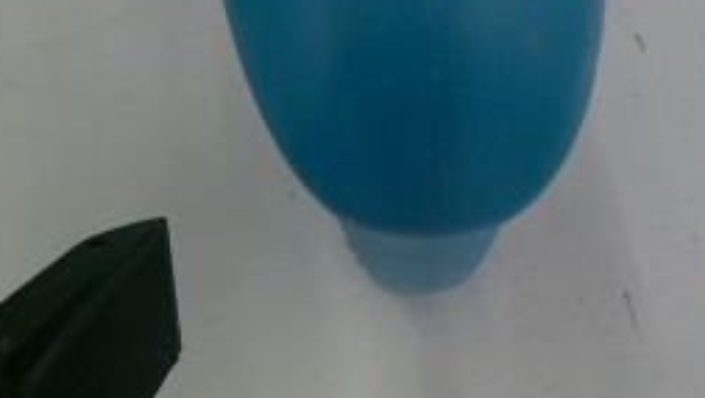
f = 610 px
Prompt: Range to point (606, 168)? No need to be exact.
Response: 0.23m

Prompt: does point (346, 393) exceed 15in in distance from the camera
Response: Nope

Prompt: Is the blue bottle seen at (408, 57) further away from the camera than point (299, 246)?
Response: Nope

